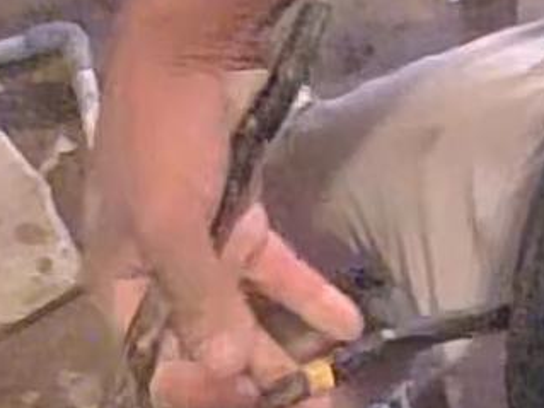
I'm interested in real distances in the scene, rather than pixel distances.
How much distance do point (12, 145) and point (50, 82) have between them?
10.1 centimetres

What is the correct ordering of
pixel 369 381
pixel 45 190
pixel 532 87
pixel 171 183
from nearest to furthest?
pixel 171 183 < pixel 369 381 < pixel 532 87 < pixel 45 190

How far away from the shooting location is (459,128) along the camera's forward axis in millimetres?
678

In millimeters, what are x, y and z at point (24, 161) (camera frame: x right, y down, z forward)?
(-286, -49, 1419)

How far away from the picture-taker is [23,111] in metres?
1.504

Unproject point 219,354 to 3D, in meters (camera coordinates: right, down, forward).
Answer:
(-0.018, 0.051, 0.417)

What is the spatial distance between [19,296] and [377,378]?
37.93 inches

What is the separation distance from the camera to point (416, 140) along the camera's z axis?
2.308 ft

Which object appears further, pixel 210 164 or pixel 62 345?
pixel 62 345

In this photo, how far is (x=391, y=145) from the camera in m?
0.724

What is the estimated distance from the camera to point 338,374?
480 mm

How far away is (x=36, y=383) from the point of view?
1404mm

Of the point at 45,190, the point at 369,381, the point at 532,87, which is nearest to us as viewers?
the point at 369,381

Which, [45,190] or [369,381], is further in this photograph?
[45,190]

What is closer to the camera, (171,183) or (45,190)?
(171,183)

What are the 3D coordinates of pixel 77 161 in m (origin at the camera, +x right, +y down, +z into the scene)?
(-0.227, -0.050, 1.439)

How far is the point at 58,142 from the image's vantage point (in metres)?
1.450

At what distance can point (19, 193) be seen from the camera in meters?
1.379

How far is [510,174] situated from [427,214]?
69 millimetres

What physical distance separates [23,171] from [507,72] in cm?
81.9

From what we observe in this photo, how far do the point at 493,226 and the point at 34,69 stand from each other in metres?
0.937

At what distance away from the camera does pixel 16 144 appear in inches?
56.35
